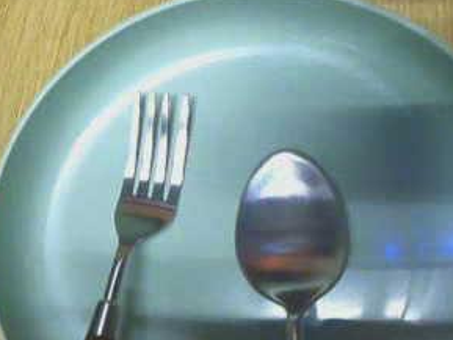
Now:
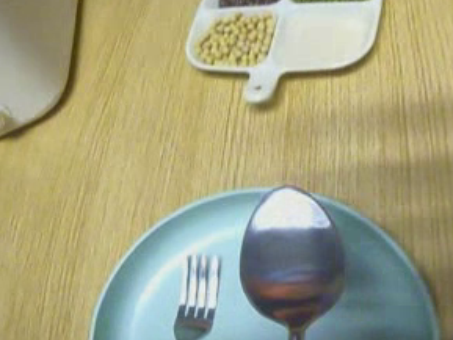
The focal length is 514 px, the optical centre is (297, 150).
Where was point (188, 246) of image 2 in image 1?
[144, 78]
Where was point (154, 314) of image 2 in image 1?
[87, 185]
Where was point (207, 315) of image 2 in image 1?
[167, 198]
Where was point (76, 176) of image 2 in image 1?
out of view
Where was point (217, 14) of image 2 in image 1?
out of view
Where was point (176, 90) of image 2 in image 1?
out of view
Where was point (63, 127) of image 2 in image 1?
out of view
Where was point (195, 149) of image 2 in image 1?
out of view
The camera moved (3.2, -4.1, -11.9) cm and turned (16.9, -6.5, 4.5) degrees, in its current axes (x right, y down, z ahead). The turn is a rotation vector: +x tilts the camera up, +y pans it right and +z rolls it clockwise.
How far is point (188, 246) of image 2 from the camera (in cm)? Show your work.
In image 1: (144, 78)
Lens distortion: too large to triangulate
Depth: about 32.9 cm
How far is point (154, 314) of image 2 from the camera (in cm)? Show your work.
In image 1: (87, 185)
Lens distortion: too large to triangulate
Depth: about 31.1 cm
